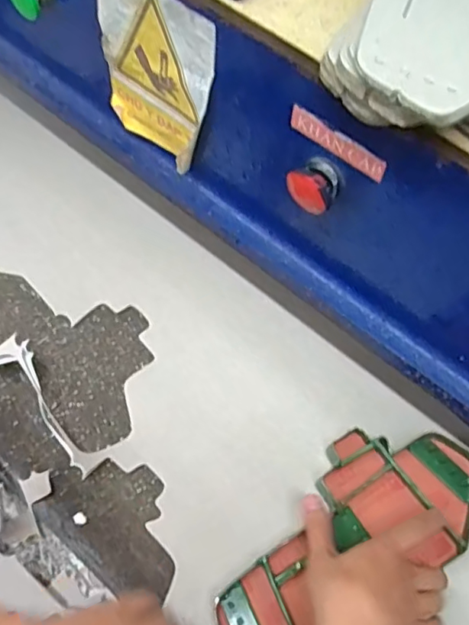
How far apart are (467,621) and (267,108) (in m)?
0.54

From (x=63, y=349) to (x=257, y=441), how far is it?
0.779 feet

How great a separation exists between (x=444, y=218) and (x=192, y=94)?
230mm

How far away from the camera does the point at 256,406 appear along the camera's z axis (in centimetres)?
60.8

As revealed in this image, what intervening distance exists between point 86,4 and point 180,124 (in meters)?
0.13

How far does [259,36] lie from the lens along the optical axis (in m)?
0.40

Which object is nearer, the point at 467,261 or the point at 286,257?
the point at 467,261

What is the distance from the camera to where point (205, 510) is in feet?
1.84

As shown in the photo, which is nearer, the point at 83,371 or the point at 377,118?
the point at 377,118

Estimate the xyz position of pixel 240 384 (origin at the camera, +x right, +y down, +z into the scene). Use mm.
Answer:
(6, 80, 618)

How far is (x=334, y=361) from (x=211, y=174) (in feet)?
0.81

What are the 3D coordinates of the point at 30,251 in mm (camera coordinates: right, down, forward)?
(-243, -72, 674)

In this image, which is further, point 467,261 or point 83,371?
point 83,371

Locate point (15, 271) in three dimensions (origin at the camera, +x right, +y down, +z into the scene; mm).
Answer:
(-256, -48, 662)

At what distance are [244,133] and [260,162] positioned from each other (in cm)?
2.8

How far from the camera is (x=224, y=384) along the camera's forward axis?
24.30 inches

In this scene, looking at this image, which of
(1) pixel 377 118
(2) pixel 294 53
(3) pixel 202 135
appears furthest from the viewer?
(3) pixel 202 135

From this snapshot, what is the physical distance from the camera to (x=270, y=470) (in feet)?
1.90

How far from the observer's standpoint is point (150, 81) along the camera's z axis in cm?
51.5

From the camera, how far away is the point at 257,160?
0.49m

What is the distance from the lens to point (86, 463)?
0.56m

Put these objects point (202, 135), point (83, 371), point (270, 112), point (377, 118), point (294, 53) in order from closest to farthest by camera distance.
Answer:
point (377, 118) < point (294, 53) < point (270, 112) < point (202, 135) < point (83, 371)

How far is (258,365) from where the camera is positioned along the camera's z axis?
632 mm
